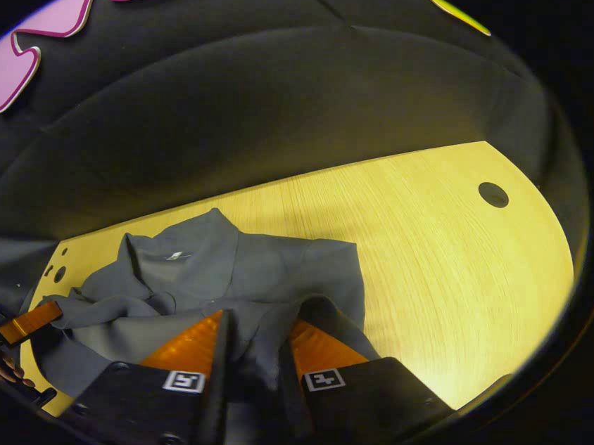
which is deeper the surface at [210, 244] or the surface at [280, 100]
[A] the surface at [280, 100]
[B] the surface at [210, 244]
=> B
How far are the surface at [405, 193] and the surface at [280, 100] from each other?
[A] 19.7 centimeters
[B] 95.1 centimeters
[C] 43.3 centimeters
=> A
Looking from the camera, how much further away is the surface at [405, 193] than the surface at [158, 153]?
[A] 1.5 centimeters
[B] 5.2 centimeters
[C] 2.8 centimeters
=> B
